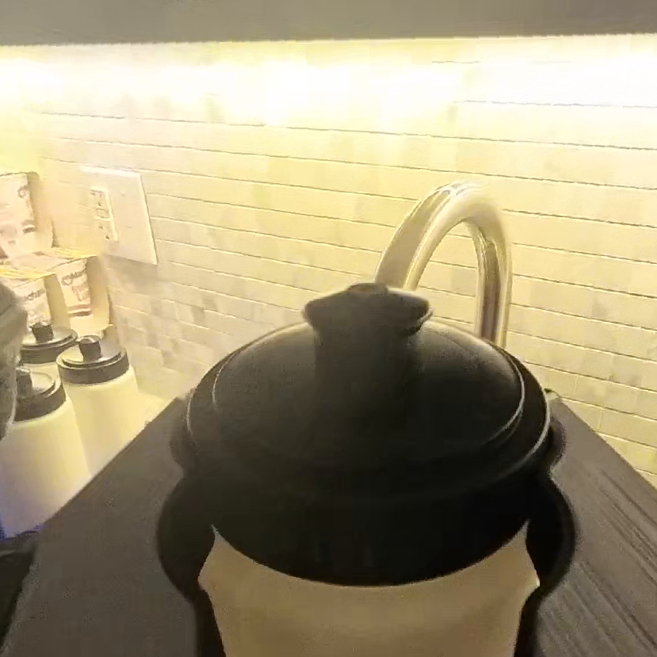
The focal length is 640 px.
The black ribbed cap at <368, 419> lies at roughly 0.101 m from the camera.
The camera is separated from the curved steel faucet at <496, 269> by 0.523 m.
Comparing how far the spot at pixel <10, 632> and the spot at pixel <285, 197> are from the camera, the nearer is the spot at pixel <10, 632>.
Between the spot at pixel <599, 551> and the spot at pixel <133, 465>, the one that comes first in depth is the spot at pixel <599, 551>.
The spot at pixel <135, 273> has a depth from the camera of 0.955 m.
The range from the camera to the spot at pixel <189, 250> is 0.873 m.
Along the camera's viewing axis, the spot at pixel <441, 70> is 0.597 m out.
